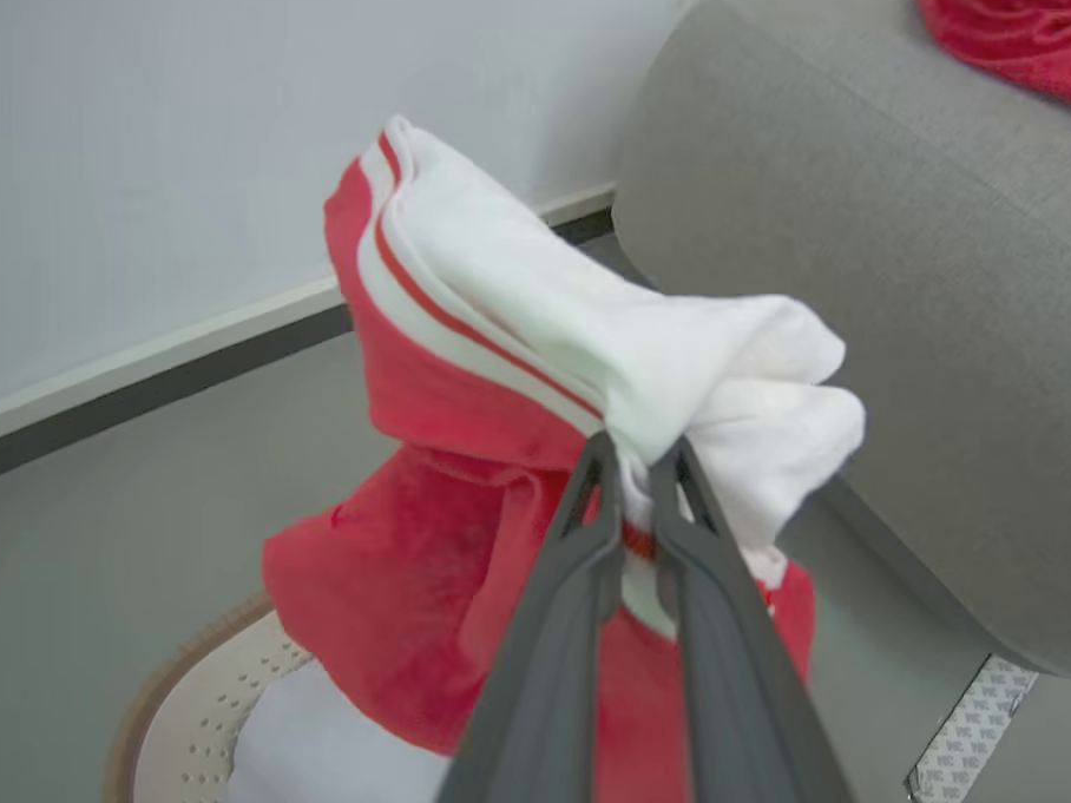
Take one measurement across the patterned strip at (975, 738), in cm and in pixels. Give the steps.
True span: about 5.0 cm
Edge pixels: (943, 718), (994, 750)
Span in the image = sqrt((994 - 943)^2 + (750 - 718)^2) = 60 px
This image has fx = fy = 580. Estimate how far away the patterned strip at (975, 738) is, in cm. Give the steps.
Depth = focal length * true span / span in the image = 580 * 5.0 / 60 = 48.3 cm
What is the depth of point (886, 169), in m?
0.346
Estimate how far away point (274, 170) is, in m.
0.438
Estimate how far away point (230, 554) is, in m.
0.454
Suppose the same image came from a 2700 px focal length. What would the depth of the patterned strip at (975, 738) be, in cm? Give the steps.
Depth = focal length * true span / span in the image = 2700 * 5.0 / 60 = 225.0 cm
